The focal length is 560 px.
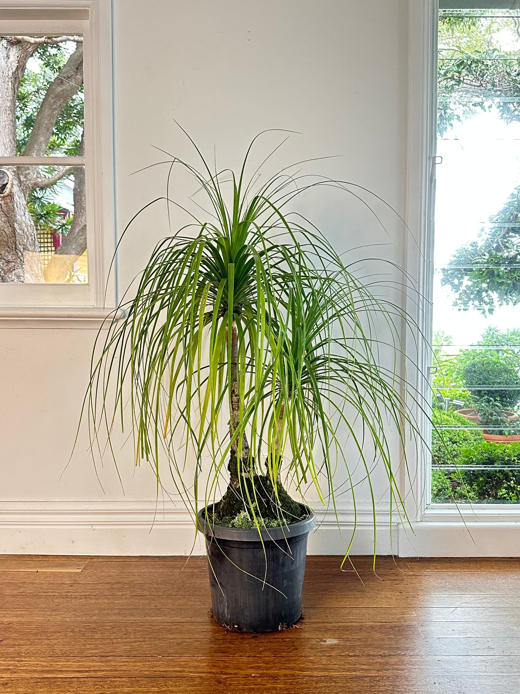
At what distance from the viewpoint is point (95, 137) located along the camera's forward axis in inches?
76.4

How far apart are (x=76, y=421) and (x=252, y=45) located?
4.74 feet

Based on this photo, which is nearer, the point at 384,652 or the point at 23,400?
the point at 384,652

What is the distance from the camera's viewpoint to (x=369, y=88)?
6.25ft

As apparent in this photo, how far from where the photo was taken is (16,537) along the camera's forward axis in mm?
2004

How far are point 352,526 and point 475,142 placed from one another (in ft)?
4.70

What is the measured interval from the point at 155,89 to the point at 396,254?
3.30 feet

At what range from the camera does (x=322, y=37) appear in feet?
6.20

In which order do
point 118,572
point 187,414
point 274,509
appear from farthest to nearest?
point 118,572 → point 274,509 → point 187,414

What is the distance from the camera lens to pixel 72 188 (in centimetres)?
204

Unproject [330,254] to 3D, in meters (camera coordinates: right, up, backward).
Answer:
(0.19, 0.24, -1.47)

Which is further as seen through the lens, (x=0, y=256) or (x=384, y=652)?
(x=0, y=256)

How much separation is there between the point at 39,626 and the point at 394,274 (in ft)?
5.08

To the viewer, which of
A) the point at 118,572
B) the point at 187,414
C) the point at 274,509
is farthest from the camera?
the point at 118,572

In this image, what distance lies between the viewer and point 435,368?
2010mm

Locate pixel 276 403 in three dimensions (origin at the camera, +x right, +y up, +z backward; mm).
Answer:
(37, -130, -1278)

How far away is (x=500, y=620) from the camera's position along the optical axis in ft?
5.04

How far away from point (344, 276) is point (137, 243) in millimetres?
877

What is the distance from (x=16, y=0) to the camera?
75.1 inches

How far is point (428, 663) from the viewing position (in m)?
1.34

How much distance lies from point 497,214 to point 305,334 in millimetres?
1058

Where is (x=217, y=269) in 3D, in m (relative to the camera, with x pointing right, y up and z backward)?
(-0.11, 0.20, -1.43)
